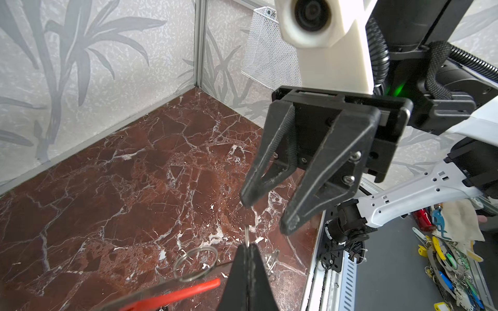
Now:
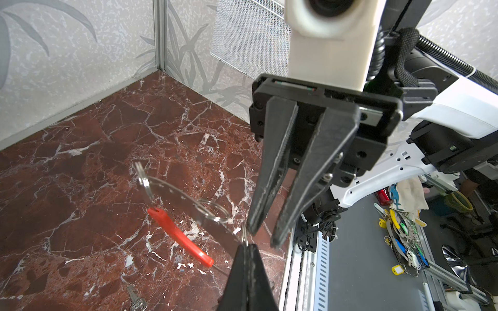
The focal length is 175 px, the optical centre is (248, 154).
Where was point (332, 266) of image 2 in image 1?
[359, 290]
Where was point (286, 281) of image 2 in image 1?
[307, 298]
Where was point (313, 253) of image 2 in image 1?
[337, 273]
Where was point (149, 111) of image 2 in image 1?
[186, 123]
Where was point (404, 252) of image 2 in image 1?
[450, 289]
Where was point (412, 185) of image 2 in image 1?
[463, 211]
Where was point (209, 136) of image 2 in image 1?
[237, 147]
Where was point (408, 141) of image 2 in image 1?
[445, 160]
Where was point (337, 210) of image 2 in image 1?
[364, 230]
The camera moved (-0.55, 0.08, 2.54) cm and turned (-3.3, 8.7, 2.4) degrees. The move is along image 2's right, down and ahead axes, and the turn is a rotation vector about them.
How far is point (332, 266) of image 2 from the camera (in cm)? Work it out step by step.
Match in image 1: (359, 290)
Lens distortion: small, but non-square pixels can throw off triangulation
Depth ≈ 50.7 cm
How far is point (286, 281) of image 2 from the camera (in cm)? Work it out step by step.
Match in image 1: (307, 298)
Lens distortion: small, but non-square pixels can throw off triangulation
Depth ≈ 44.2 cm
